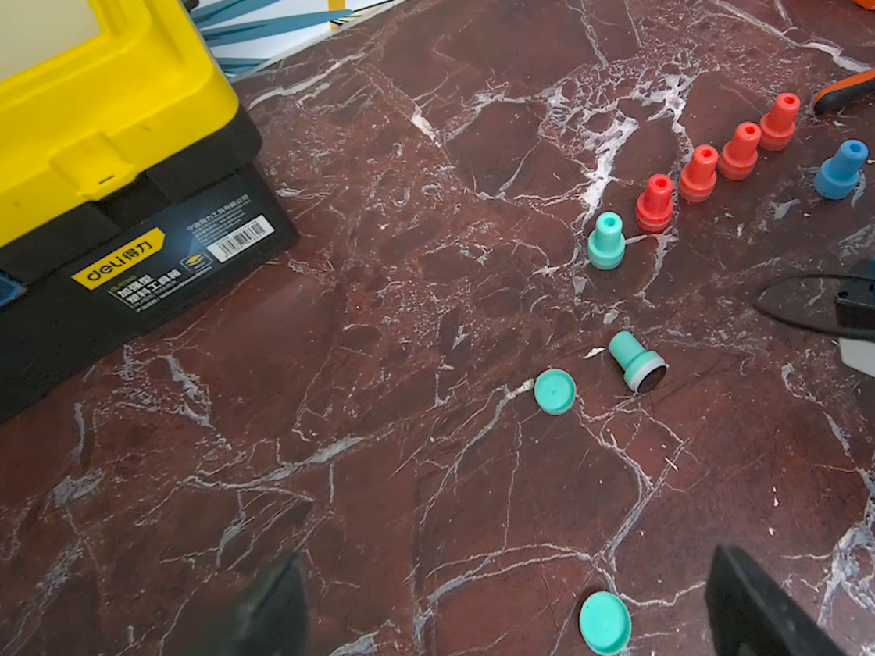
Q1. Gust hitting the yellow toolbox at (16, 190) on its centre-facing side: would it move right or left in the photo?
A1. left

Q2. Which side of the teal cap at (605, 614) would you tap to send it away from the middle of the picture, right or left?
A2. left

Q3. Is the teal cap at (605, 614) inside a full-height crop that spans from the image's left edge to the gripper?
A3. no

